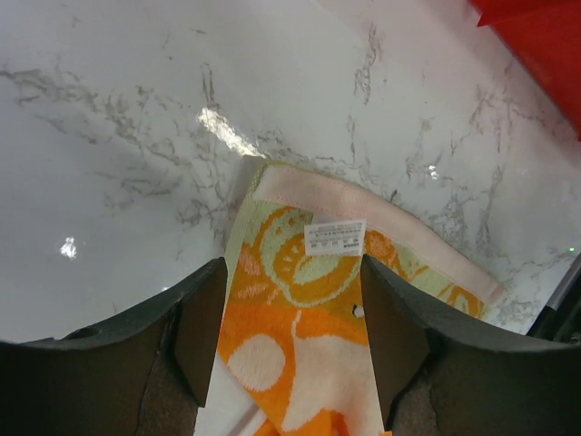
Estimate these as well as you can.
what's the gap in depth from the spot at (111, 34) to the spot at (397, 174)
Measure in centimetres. 7.9
